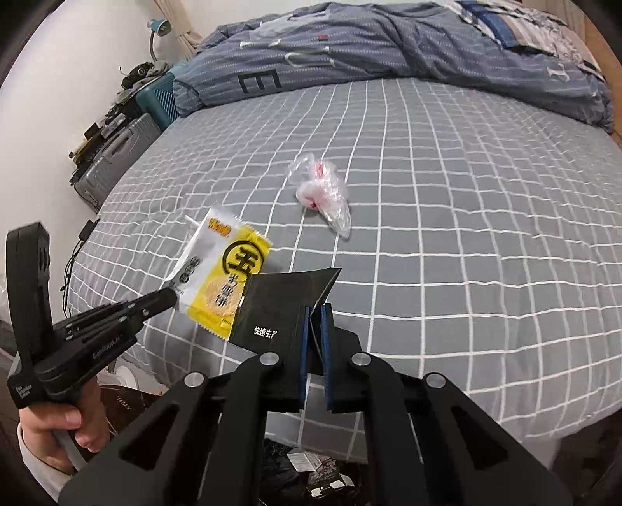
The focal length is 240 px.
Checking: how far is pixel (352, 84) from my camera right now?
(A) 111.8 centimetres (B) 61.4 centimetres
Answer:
B
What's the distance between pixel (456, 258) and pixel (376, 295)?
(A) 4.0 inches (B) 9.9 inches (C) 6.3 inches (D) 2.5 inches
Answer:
A
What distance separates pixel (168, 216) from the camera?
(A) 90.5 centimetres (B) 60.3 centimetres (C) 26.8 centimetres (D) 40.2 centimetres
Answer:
D
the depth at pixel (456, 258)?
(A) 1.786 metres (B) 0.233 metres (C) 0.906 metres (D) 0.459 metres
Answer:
B
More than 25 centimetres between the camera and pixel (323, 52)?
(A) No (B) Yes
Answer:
B
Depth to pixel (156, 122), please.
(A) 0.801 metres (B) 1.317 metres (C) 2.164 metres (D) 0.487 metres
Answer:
A
